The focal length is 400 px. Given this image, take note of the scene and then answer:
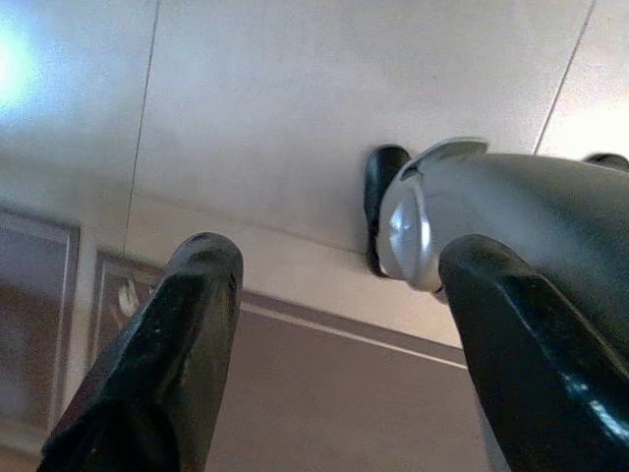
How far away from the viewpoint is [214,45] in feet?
1.90

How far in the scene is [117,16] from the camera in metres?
0.58

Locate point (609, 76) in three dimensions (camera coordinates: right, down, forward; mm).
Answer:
(390, -215, 534)

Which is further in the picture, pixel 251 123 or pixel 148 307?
pixel 251 123

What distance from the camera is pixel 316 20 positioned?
55.6cm

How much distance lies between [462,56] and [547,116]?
146mm

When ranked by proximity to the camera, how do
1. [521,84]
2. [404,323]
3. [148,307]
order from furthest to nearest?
[404,323] → [521,84] → [148,307]

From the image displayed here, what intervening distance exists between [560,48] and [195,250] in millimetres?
614

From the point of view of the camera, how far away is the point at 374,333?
65.8cm

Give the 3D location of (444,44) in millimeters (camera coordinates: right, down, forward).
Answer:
(172, -261, 544)

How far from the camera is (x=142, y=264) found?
26.34 inches

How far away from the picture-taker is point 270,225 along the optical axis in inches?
25.33

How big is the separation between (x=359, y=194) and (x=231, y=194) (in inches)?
7.93

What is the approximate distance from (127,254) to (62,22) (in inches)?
14.32

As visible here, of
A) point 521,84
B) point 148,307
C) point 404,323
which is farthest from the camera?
point 404,323

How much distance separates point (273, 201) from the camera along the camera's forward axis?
24.98 inches

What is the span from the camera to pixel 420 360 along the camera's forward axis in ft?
2.12

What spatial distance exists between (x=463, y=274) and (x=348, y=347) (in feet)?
1.94

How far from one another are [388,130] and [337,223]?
0.527 feet

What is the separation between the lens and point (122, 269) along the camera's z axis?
2.210 feet

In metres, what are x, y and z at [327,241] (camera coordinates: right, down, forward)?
(0.014, 0.008, 0.643)

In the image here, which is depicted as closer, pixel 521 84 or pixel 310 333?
pixel 521 84
